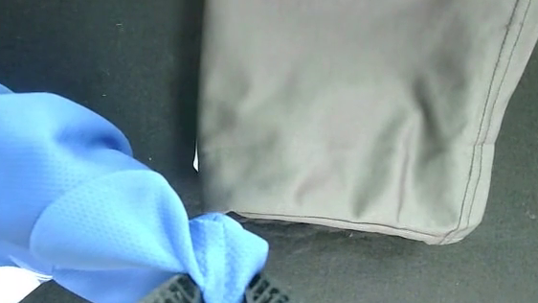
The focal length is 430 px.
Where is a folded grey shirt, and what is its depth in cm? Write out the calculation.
Position in the image: (351, 102)
Edges: (200, 96), (504, 112)
Apparent size = √((504 - 200)² + (112 - 96)²) = 304 px
True size ≈ 18.8 cm
Distance from the camera = focal length × true size / apparent size = 430 × 18.8 / 304 = 26.6 cm
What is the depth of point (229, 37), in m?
0.256
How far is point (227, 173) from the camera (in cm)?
24.1
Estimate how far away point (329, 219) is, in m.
0.254
